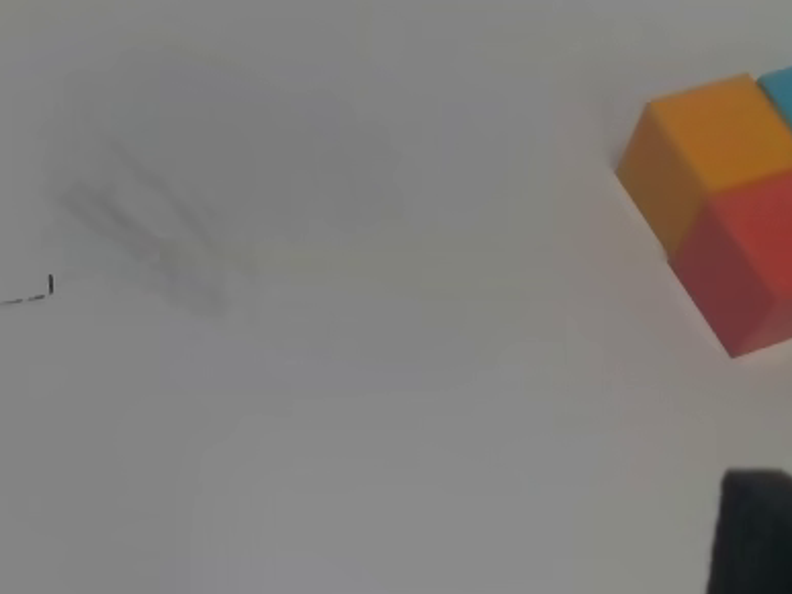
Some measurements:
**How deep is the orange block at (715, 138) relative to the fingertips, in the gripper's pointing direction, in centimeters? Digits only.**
26.0

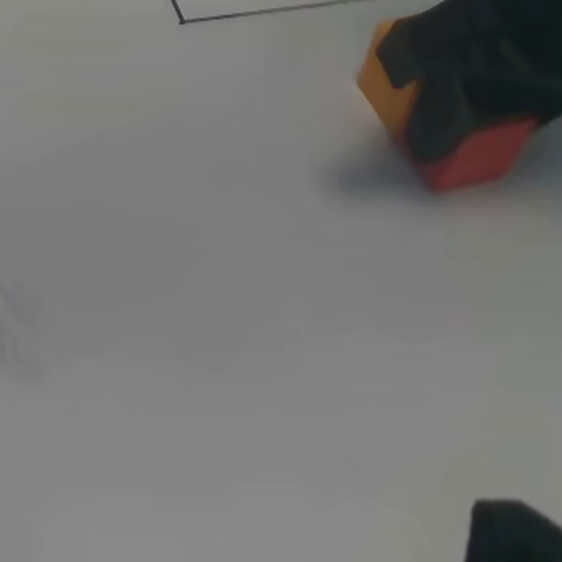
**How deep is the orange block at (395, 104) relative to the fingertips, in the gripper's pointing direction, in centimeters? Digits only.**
35.5

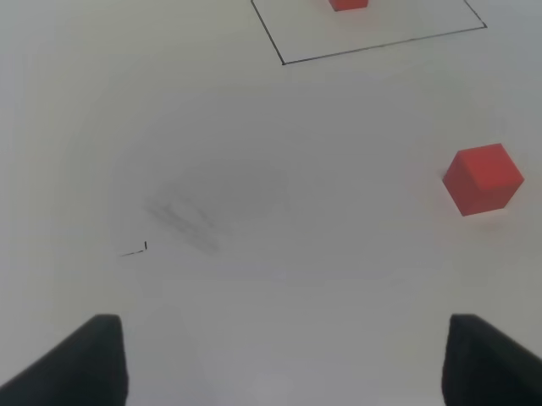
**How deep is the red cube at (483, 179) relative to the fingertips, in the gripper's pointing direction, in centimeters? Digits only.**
28.1

